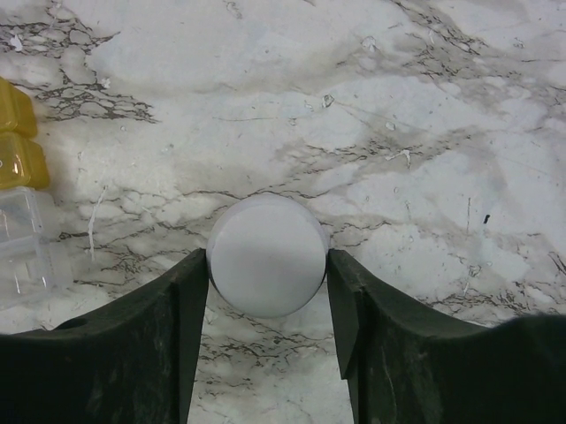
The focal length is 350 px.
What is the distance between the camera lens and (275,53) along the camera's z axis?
20.9 cm

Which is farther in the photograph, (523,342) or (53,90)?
(53,90)

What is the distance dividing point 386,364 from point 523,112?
0.721 feet

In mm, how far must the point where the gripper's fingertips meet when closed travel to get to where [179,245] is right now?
74

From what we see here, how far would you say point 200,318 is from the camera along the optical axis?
4.97 inches

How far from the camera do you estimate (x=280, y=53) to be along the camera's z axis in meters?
0.209

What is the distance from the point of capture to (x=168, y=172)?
0.202 m

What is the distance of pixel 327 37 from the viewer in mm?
212

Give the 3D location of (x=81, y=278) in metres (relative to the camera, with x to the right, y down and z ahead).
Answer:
(-0.115, 0.037, 0.196)

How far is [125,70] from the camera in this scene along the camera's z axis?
7.98 inches

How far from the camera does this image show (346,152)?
209mm

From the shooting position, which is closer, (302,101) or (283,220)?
(283,220)

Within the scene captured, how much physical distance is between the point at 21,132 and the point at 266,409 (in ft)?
0.663

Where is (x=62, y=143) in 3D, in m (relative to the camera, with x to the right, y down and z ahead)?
(-0.128, -0.040, 0.198)

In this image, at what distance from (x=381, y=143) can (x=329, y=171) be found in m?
0.037

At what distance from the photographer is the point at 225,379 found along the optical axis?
0.651 feet

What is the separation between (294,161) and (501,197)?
0.131 m

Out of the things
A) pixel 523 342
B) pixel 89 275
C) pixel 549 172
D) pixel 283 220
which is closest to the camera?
pixel 523 342

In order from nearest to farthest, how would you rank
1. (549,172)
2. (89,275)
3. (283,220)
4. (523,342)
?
(523,342) → (283,220) → (89,275) → (549,172)

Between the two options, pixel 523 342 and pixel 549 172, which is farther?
pixel 549 172

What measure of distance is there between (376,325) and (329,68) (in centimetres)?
17.5

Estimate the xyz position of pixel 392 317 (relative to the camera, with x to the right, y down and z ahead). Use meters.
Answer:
(0.024, 0.023, 0.076)

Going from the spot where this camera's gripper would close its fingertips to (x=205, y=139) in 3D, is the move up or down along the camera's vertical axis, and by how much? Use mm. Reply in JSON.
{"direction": "up", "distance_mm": 62}

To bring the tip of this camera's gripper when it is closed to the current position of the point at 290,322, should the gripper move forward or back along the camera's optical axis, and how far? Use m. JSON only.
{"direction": "forward", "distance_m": 0.053}

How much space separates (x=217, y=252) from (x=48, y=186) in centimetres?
13.5

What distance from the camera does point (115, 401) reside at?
0.213 feet

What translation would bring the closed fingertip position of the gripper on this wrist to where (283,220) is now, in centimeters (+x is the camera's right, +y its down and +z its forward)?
(0.6, -1.6, -2.6)
